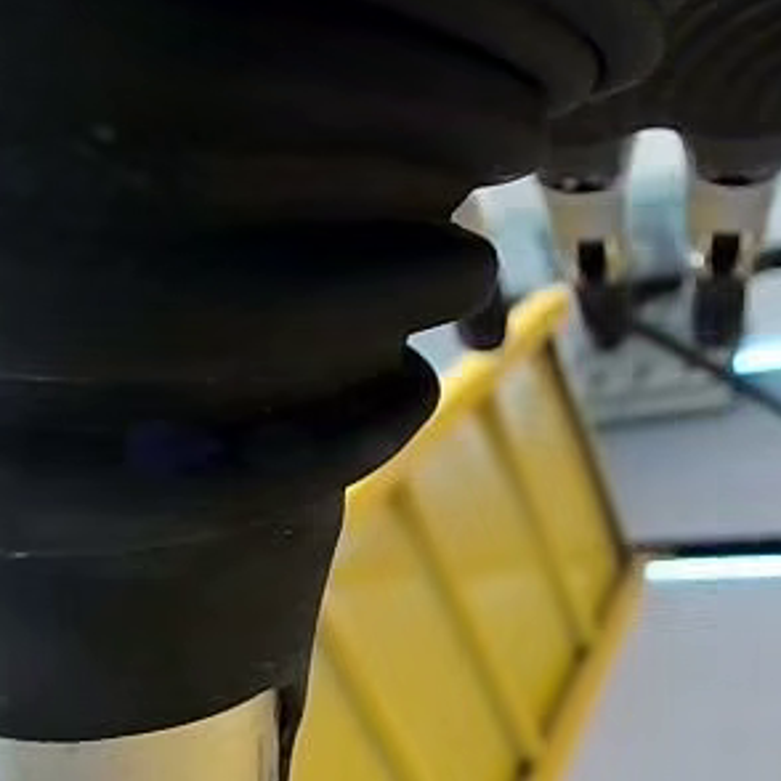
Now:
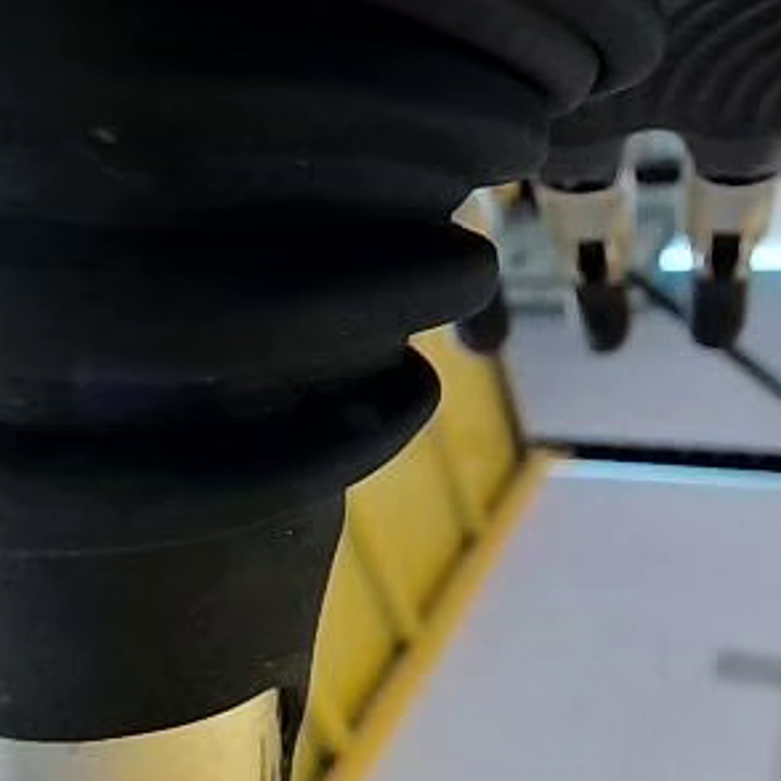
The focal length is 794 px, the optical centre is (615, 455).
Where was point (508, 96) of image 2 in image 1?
on the gripper
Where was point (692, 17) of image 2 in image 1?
on the gripper
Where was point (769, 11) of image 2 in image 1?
on the gripper
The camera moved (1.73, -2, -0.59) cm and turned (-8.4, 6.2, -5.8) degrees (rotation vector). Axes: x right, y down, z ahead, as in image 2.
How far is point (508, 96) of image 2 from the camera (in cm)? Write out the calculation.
Same point in image 1: it moves with the camera, so can't triangulate
Depth by eye ~ 6.1 cm
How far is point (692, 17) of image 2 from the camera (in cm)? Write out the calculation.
Same point in image 1: it moves with the camera, so can't triangulate
Depth by eye ~ 7.5 cm
